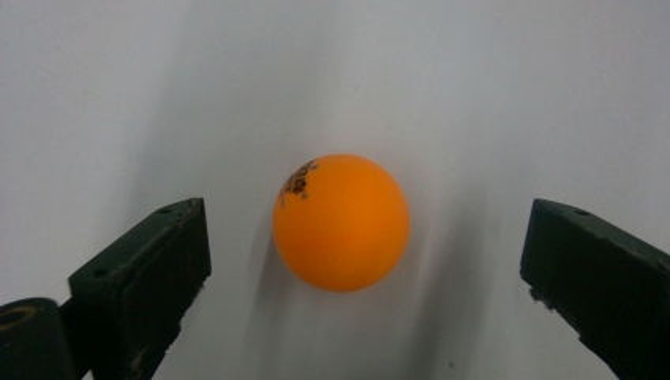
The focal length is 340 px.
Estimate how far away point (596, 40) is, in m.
0.12
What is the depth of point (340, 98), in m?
0.13
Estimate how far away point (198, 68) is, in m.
0.14
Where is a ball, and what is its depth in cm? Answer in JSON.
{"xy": [340, 222], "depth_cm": 8.8}
